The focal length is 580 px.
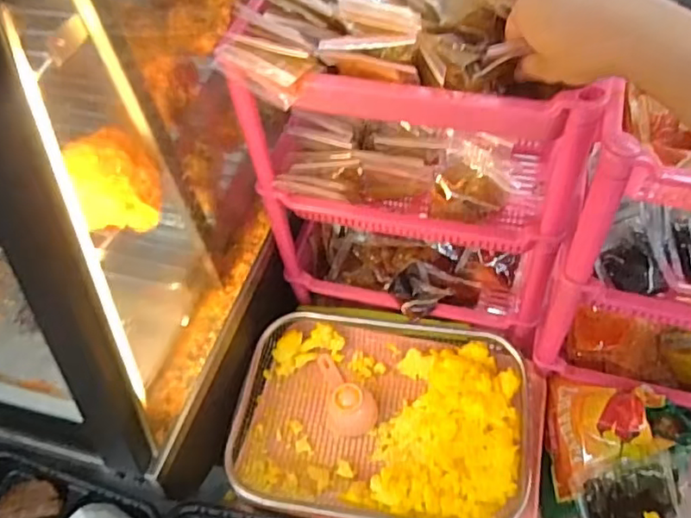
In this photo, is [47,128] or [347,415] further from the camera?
[347,415]

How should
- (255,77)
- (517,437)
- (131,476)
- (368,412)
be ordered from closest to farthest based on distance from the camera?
(255,77)
(131,476)
(517,437)
(368,412)

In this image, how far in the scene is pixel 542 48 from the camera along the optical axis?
39.3cm

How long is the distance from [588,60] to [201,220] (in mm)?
342

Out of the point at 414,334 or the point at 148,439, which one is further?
the point at 414,334

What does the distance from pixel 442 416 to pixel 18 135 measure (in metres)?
0.44

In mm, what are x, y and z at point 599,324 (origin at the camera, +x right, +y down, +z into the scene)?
(288, 75, 646)

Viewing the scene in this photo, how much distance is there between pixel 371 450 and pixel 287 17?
42.2 centimetres

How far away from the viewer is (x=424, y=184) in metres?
0.58

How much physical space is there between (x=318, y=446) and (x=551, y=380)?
262 mm

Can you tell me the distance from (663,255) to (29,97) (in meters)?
0.52

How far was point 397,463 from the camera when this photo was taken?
1.839 ft

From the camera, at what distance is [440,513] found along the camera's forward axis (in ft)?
1.73

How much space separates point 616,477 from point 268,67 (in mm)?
479

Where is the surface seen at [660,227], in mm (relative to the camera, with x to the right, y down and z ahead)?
(297, -29, 542)

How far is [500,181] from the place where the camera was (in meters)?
0.56

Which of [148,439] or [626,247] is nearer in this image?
[148,439]

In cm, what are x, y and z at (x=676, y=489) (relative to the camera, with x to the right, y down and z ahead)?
(32.0, 22.3, 54.2)

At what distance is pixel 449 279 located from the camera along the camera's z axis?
0.70 m

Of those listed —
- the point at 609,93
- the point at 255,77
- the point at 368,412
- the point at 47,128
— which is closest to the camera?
the point at 47,128

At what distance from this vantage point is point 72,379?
427 mm

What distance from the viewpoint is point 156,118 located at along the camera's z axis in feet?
1.49

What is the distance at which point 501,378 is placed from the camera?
0.60 meters
